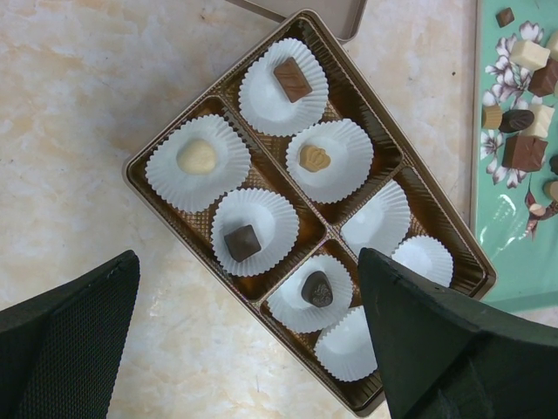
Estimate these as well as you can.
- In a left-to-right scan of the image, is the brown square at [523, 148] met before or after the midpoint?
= after
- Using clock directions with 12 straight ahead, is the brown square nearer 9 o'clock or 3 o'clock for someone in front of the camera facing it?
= 9 o'clock
